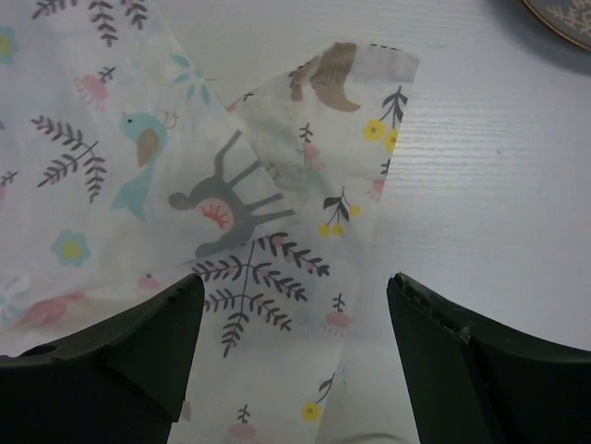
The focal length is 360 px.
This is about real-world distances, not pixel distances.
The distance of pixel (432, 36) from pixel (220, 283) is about 211 millimeters.
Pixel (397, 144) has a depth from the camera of 232 millimeters.
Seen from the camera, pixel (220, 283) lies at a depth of 256 millimeters.
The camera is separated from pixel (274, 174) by 240 millimeters.
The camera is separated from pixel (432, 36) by 220 millimeters.
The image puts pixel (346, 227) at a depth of 242 millimeters.
